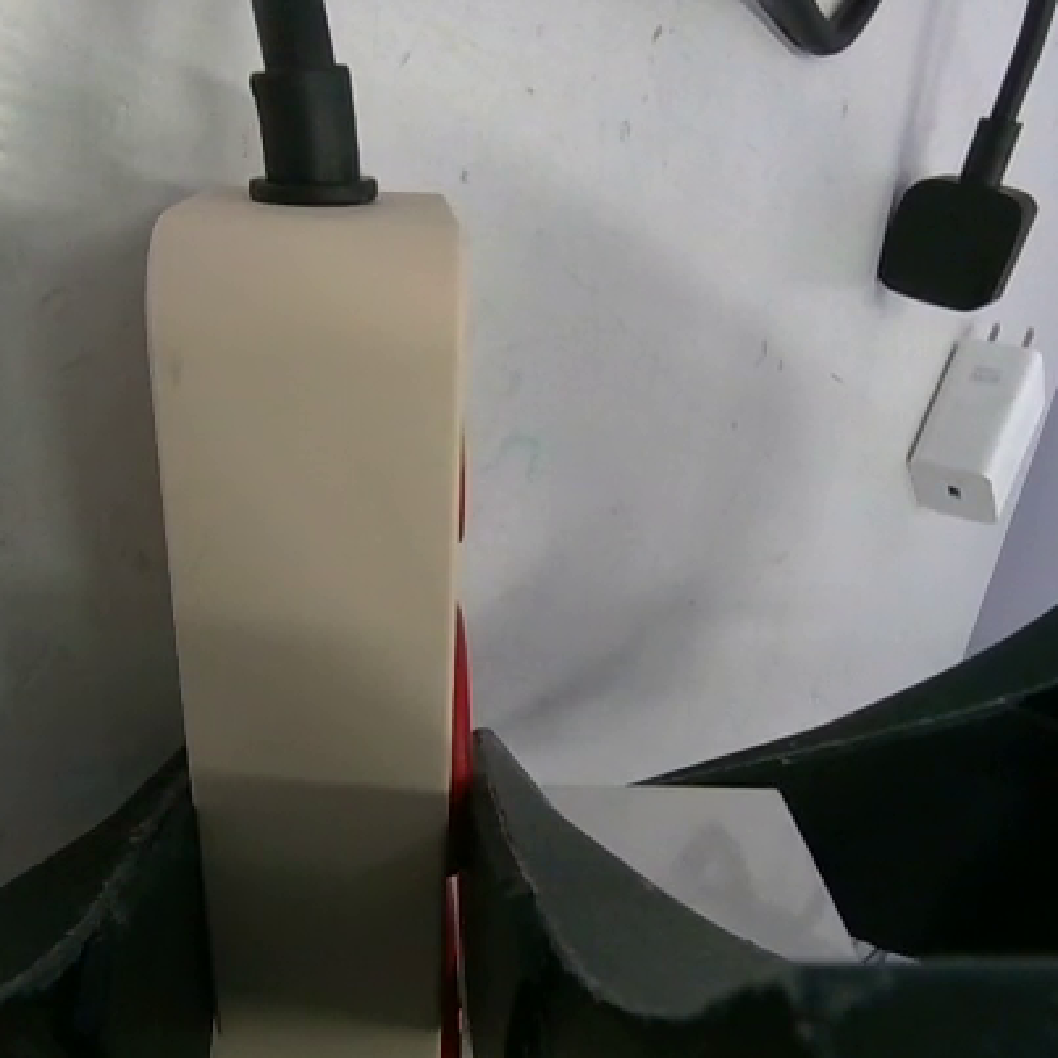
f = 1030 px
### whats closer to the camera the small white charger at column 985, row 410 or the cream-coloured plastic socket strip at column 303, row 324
The cream-coloured plastic socket strip.

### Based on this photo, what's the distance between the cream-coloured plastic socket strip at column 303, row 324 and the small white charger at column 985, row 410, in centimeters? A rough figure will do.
38 cm.

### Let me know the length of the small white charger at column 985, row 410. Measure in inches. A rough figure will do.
3 in.

